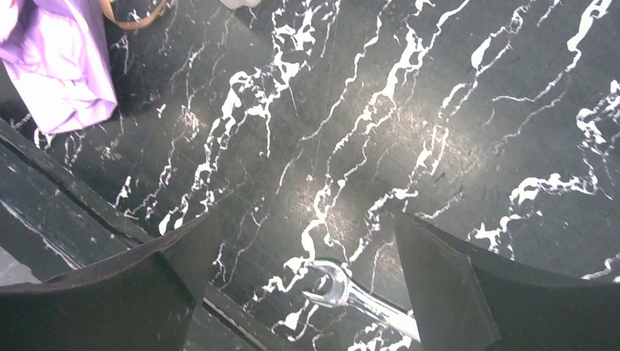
Query: Assuming grippers parked at each side edge of the image and the closer one picks things up, will the left gripper pick up the tan ribbon at pixel (128,25)?
Result: yes
Query: To slide the tan ribbon at pixel (128,25) toward the centre of the photo, which side of it should I push, right or left?
Result: left
